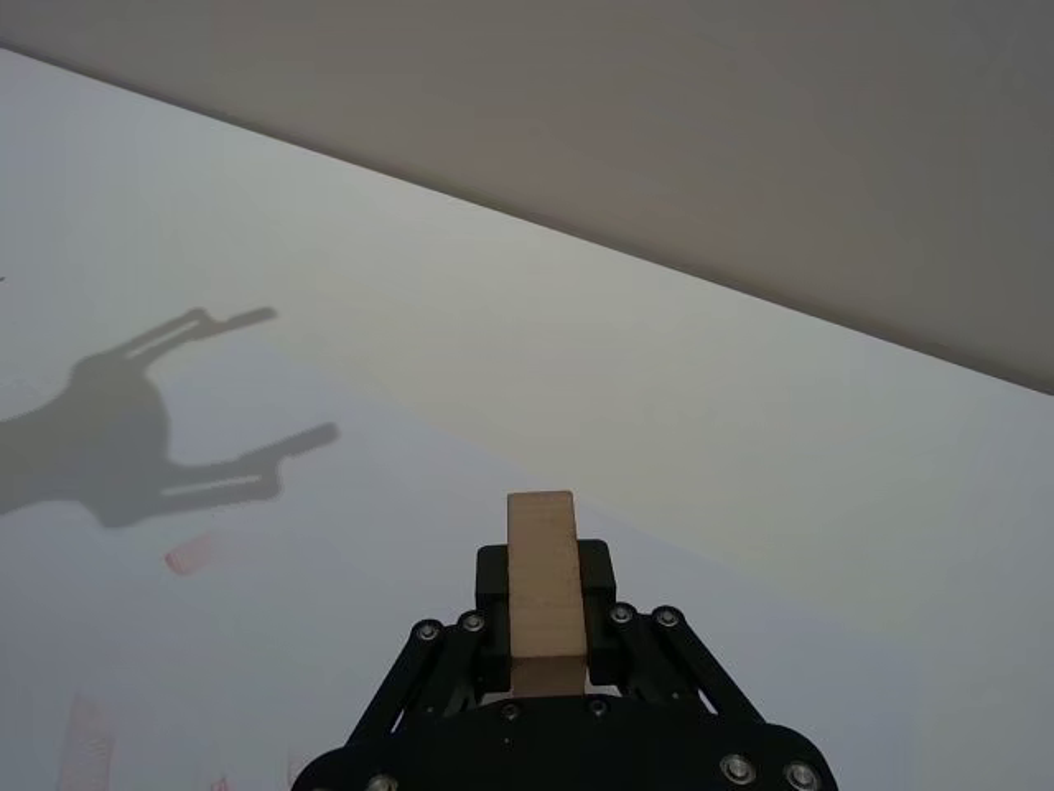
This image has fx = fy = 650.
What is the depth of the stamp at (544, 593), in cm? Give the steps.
True size ≈ 1.7 cm
Endpoints: (507, 594), (583, 592)
Size in the image = √((583 − 507)² + (594 − 592)²) = 76 px
Depth = focal length × true size / size in the image = 650 × 1.7 / 76 = 14.5 cm
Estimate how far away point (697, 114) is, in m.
0.323
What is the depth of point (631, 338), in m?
0.319
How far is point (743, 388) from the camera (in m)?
0.300
